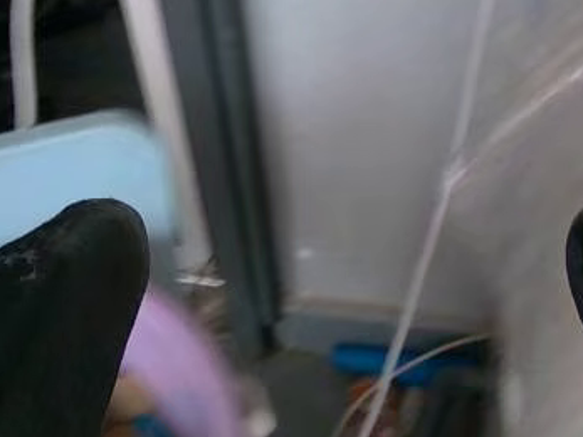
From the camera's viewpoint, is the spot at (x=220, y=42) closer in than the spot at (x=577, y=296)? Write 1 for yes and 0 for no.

0

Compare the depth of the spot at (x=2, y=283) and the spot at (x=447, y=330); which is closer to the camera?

the spot at (x=2, y=283)

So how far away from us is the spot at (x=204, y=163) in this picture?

around 0.876 m

